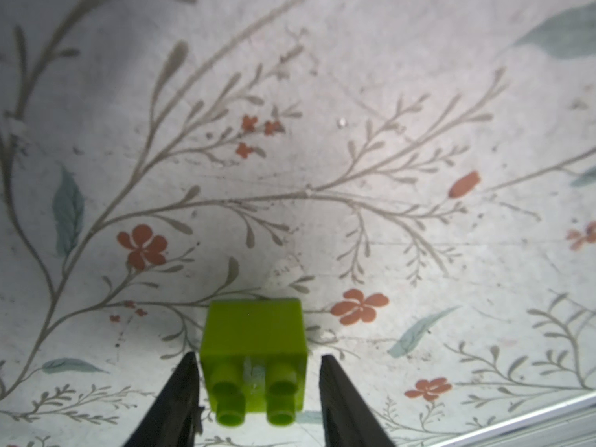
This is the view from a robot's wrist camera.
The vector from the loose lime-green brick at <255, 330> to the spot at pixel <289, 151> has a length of 5.0 cm.
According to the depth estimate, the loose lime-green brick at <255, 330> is 8.0 cm from the camera.
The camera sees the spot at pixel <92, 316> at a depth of 8.7 cm.
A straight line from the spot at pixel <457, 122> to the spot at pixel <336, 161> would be 2.9 cm long.
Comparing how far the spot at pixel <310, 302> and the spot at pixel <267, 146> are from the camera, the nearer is the spot at pixel <267, 146>.
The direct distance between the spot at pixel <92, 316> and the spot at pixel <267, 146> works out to 8.5 cm.
